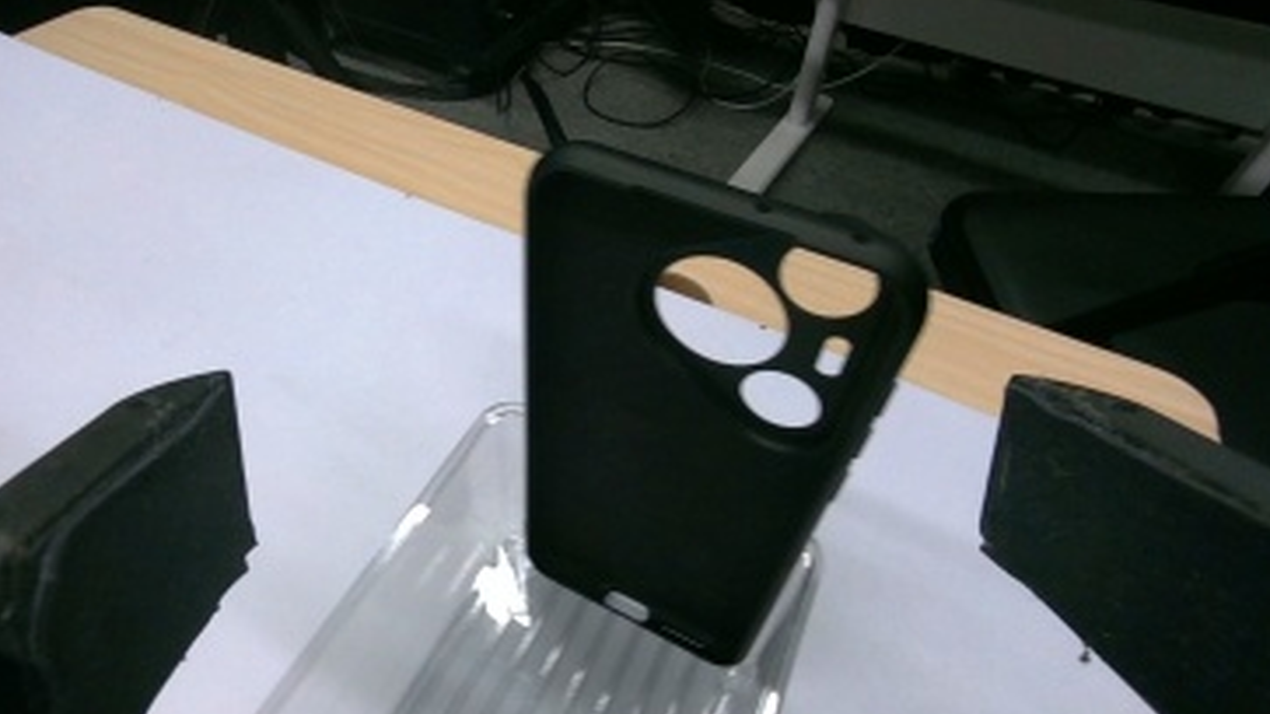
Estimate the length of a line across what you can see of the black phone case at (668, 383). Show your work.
True size ~ 7.7 cm
Endpoints: (529, 314), (842, 471)
Apparent size = sqrt((842 - 529)**2 + (471 - 314)**2) = 350 px
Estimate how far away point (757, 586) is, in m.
0.20
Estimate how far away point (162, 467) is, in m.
0.07
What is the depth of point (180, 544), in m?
0.07
